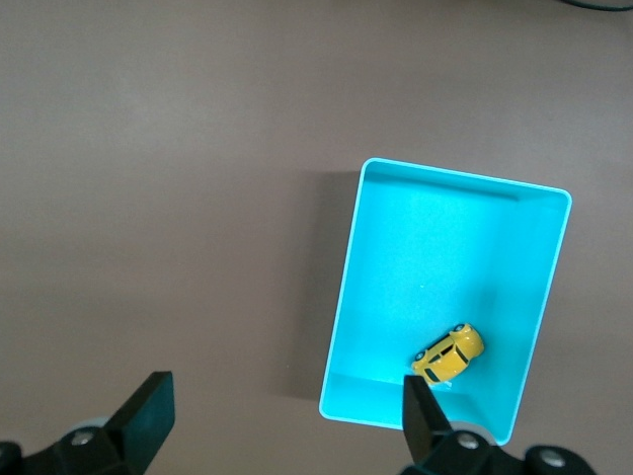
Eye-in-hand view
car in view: yes
